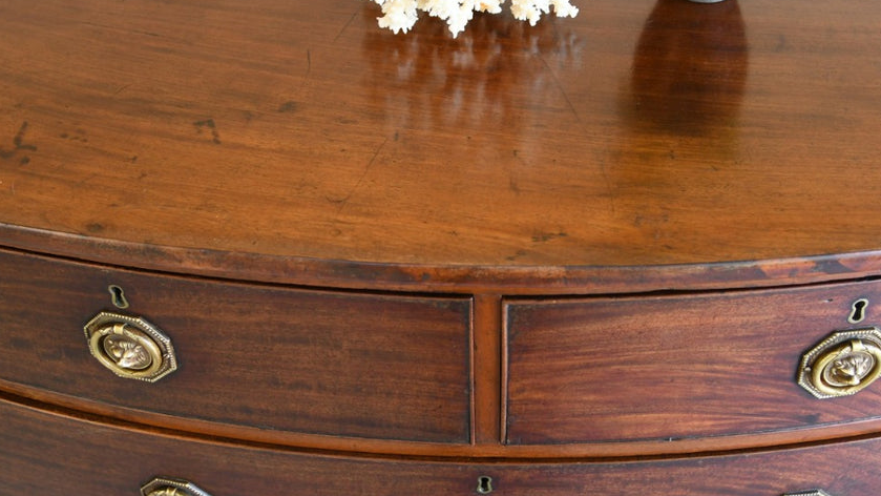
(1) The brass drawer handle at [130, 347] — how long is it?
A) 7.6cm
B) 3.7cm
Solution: A)
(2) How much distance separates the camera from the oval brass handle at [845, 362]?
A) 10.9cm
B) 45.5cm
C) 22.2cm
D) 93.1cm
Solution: D)
